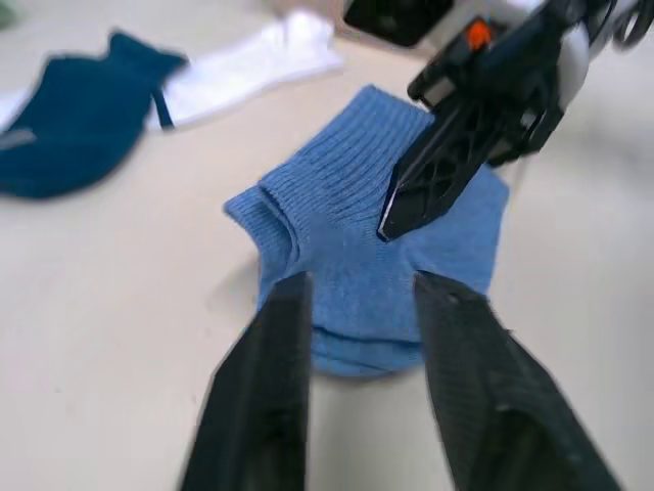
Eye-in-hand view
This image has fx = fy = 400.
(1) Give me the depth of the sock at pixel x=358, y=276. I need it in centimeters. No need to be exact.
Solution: 15 cm.
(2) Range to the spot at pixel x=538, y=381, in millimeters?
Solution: 62 mm.
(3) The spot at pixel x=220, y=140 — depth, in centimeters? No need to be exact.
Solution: 28 cm.
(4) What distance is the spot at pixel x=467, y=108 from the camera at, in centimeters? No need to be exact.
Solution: 17 cm.
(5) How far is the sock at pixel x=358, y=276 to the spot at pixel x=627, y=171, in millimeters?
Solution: 241 mm.
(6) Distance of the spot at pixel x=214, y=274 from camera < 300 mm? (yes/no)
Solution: Yes.
